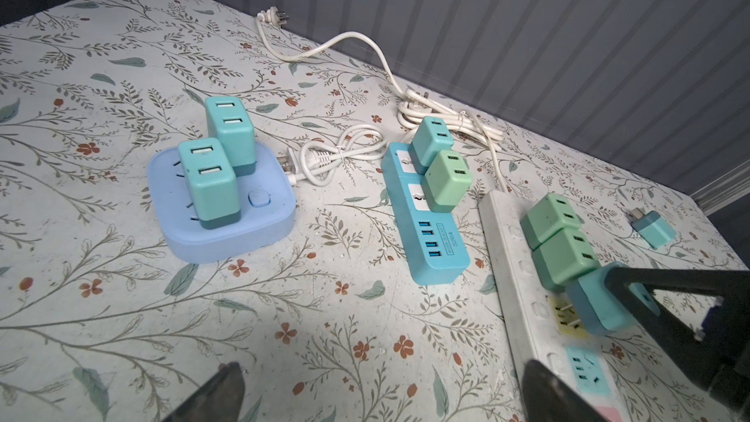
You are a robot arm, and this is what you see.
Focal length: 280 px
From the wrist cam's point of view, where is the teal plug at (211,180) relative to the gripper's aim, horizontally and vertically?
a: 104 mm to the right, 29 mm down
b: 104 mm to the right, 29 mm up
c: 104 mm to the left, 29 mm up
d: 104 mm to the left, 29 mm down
c
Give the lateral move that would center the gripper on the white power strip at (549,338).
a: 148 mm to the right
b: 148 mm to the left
a
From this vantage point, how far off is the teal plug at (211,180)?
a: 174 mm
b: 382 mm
a
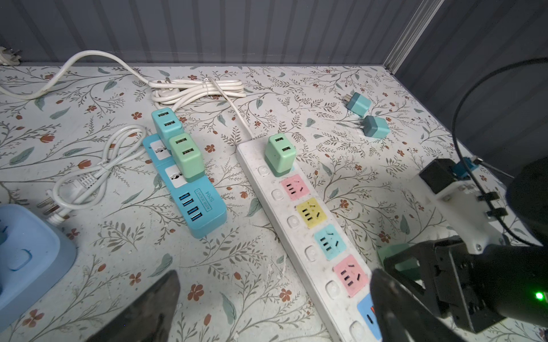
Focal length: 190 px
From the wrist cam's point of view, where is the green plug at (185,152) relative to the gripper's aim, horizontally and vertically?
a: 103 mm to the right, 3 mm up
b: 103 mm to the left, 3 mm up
b
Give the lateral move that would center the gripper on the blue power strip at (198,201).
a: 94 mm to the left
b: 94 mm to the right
a
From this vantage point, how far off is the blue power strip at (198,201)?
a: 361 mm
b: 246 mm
b
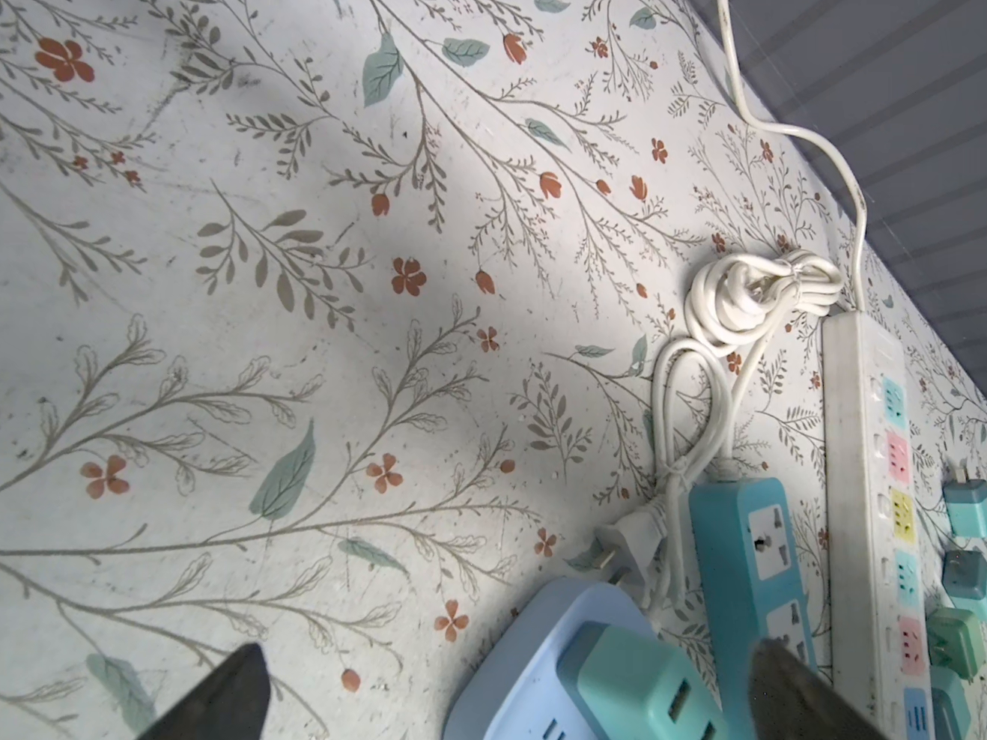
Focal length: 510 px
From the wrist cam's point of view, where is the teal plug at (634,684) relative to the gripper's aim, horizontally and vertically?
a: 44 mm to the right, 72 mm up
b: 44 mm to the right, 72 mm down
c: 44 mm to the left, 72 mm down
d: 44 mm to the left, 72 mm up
b
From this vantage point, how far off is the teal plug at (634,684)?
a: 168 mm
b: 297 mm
a
